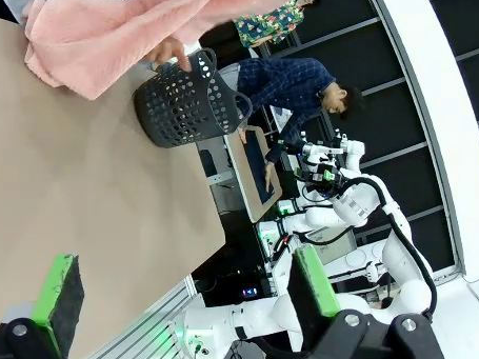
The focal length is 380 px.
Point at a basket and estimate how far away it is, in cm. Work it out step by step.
Pixel: (182, 106)
Endpoints: (174, 65), (206, 138)
Apparent span = sqrt((206 - 174)^2 + (138 - 65)^2) = 80 px
Actual span: about 19.9 cm
Distance from the camera = focal length * actual span / apparent span = 380 * 19.9 / 80 = 94.5 cm
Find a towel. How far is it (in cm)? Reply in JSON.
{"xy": [86, 38], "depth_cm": 66.0}
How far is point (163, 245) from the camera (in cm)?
88.4
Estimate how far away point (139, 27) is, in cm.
62.3
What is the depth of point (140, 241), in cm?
80.0
